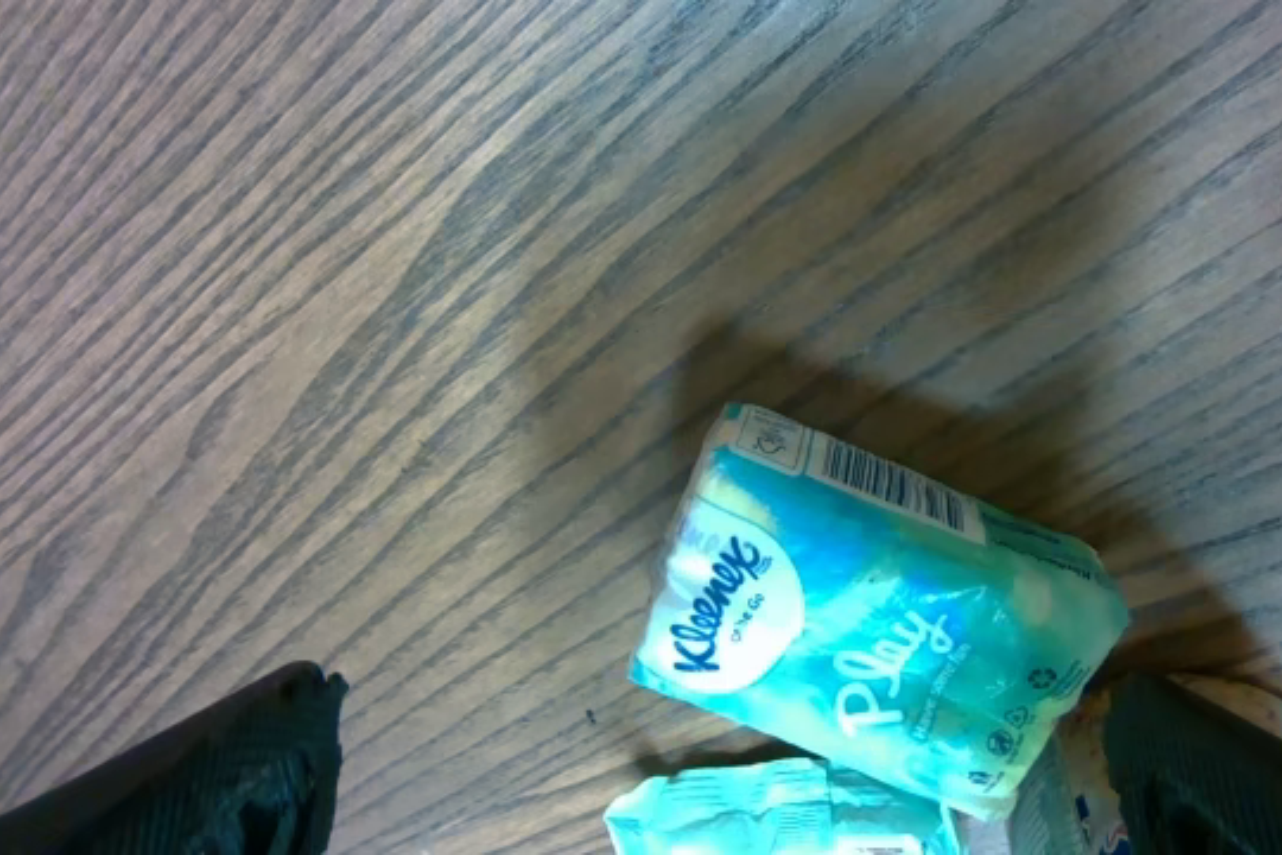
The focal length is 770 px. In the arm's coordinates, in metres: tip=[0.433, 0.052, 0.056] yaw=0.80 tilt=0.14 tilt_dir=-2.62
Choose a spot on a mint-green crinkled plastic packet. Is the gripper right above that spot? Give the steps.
Mint-green crinkled plastic packet: pixel (881, 621)
Spot straight below the gripper: (769, 558)
Error right in the image ≈ 0.019 m
Error up in the image ≈ -0.011 m
Image right, in the arm's axes = (cos(yaw), sin(yaw)) = (cos(0.80), sin(0.80)) = (0.697, 0.717)
Image up, in the arm's axes = (-sin(yaw), cos(yaw)) = (-0.717, 0.697)
Move = error right · image right + error up · image up = 0.019 · (0.697, 0.717) + (-0.011) · (-0.717, 0.697) = (0.021, 0.006) m
Goal = tip + move = (0.433, 0.052) + (0.021, 0.006) = (0.454, 0.058) m
Length of the move = √(0.021² + 0.006²) = 0.022 m
Lined up (within 0.02 m)? 0.022 ≥ 0.02, so no
